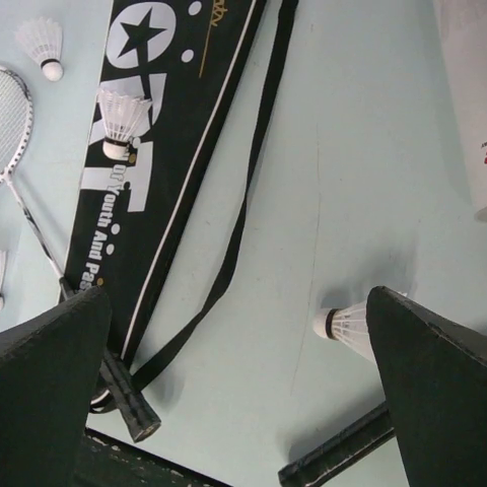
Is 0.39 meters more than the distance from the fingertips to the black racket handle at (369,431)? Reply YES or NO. YES
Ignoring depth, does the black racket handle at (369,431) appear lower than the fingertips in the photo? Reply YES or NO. YES
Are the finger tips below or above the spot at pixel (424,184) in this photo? below
